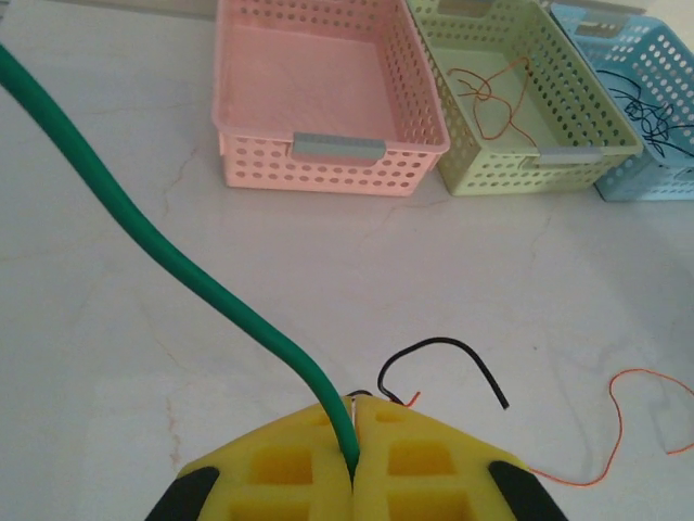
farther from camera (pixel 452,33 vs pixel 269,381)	Pixel 452,33
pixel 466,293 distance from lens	40.9 centimetres
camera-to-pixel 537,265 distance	44.6 centimetres
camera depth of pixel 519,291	42.3 centimetres
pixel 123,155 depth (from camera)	40.3 centimetres
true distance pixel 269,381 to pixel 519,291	25.8 centimetres
